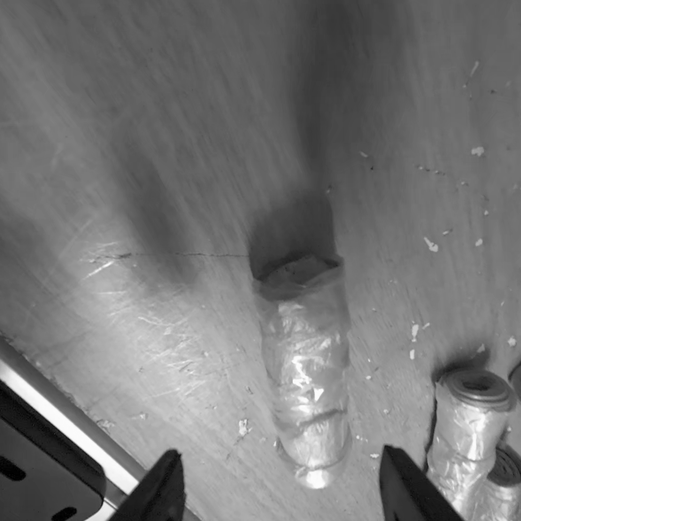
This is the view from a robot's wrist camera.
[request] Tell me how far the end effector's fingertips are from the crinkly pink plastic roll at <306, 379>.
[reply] 0.044 metres
